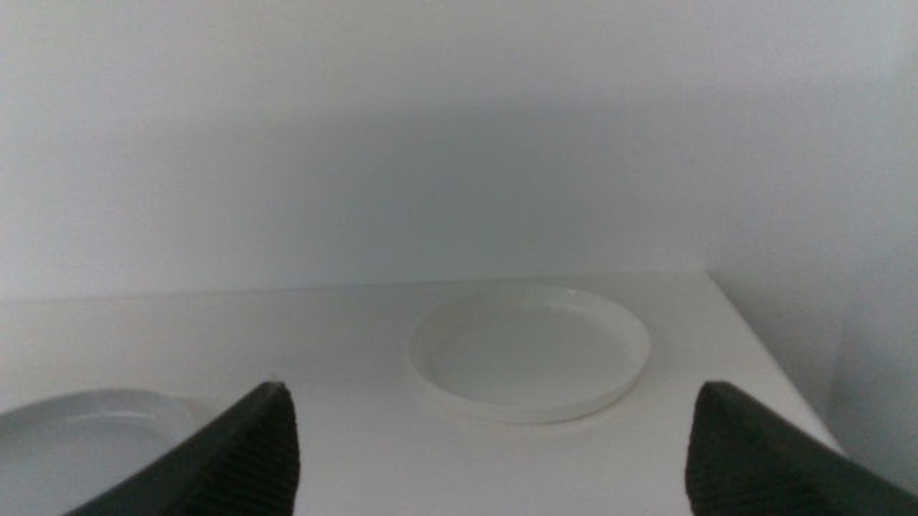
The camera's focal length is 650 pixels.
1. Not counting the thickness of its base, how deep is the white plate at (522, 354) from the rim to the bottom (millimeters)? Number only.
15
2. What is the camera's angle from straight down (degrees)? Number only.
68
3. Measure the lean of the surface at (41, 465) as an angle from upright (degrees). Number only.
89
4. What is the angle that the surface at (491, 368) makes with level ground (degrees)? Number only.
0
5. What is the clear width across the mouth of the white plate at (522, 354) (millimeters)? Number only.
173
